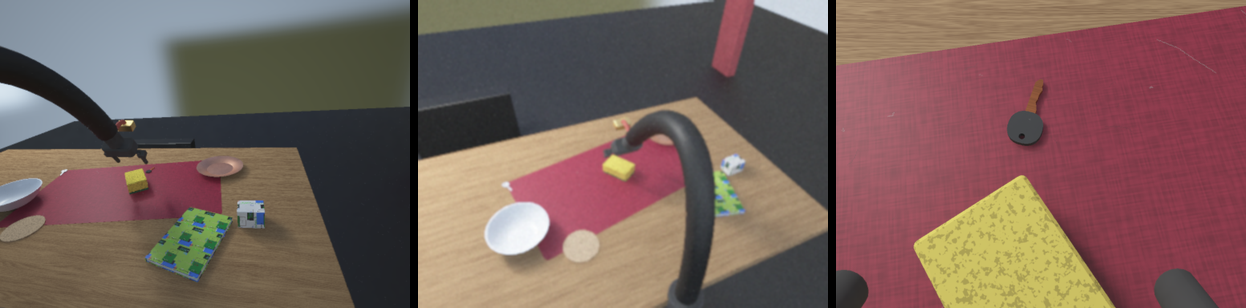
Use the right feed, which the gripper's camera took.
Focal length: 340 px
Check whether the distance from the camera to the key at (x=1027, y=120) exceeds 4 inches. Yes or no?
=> Yes.
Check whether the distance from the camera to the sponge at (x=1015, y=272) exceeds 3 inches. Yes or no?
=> Yes.
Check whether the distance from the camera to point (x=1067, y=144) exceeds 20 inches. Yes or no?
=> No.
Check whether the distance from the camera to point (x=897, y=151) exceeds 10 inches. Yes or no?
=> No.
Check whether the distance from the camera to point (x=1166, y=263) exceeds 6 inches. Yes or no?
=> Yes.
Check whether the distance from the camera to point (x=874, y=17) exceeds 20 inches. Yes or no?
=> No.
